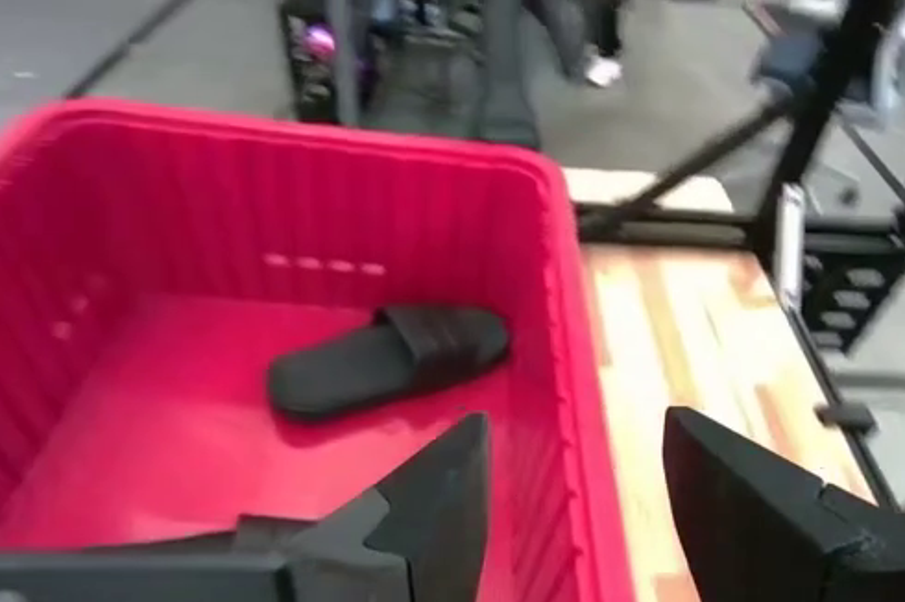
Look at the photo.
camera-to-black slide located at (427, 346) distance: 0.561 meters
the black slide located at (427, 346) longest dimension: 0.231 meters
